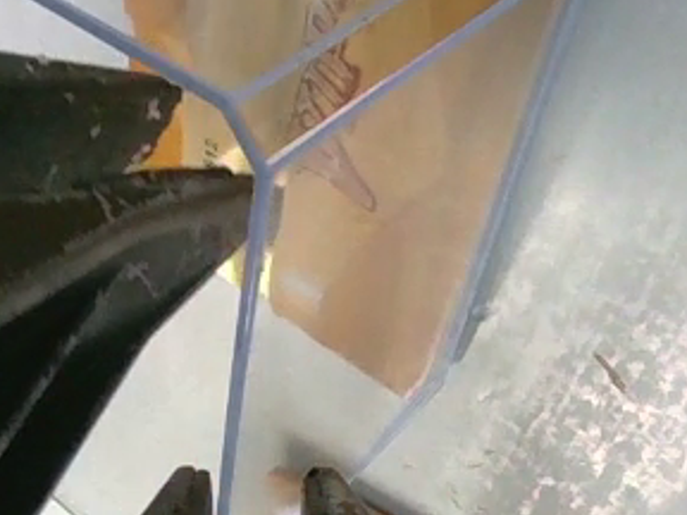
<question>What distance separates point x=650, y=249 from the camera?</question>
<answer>Around 14.3 cm</answer>
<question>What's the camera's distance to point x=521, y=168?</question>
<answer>Around 15.0 cm</answer>
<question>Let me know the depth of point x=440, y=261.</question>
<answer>Around 16.6 cm</answer>
